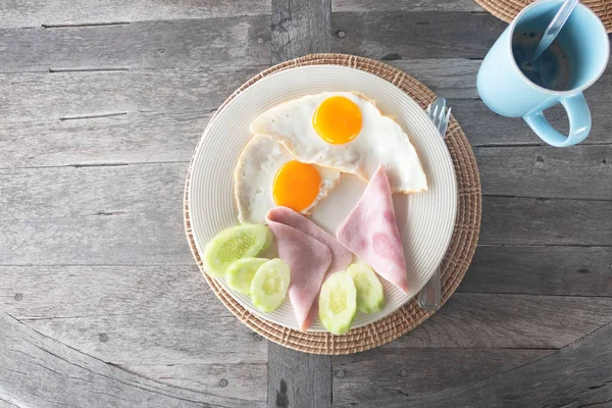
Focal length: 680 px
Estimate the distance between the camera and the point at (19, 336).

0.721m

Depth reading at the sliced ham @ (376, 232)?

0.602m

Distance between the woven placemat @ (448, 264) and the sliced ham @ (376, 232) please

0.092m

